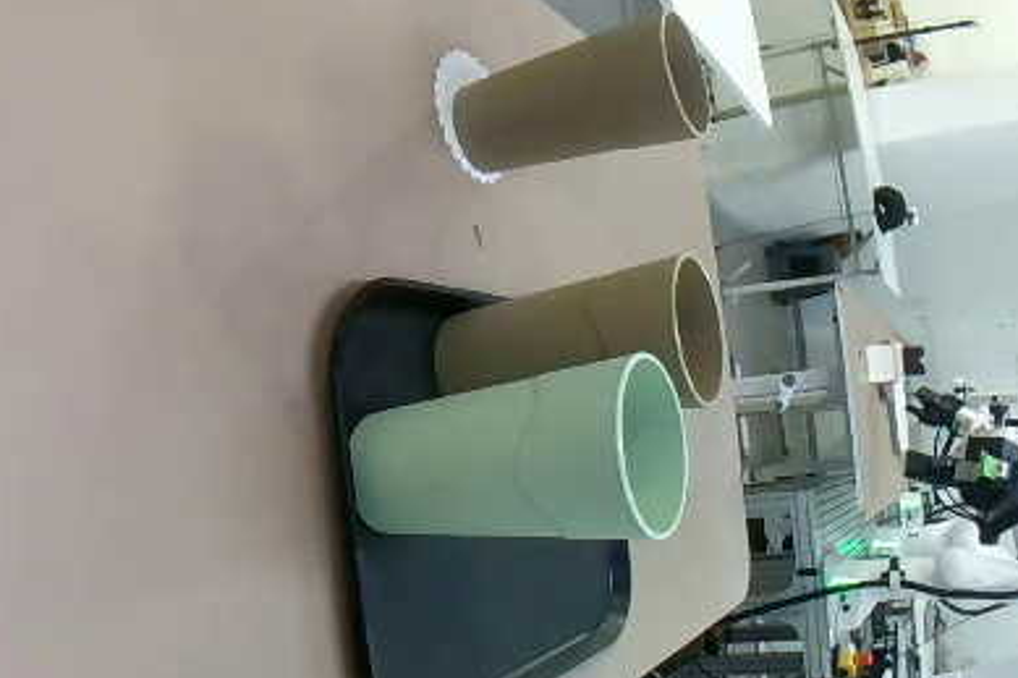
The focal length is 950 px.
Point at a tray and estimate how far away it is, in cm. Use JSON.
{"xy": [469, 624], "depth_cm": 57.2}
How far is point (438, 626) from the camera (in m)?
0.54
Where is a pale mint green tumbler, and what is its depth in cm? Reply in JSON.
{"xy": [569, 454], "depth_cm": 40.9}
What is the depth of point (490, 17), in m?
0.67
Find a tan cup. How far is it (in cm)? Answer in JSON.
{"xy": [626, 87], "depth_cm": 54.4}
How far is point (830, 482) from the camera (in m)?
2.66
